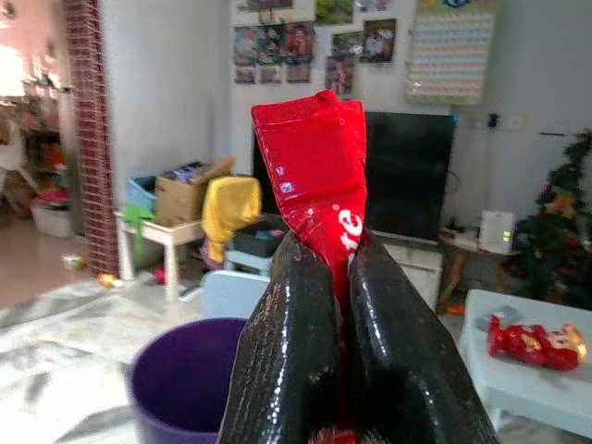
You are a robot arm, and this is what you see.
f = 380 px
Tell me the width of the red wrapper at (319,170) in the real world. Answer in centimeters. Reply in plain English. About 2 centimetres, judging by the image.
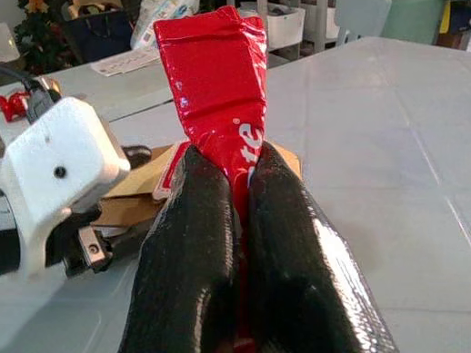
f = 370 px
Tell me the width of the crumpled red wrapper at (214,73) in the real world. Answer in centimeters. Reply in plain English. About 2 centimetres, judging by the image.
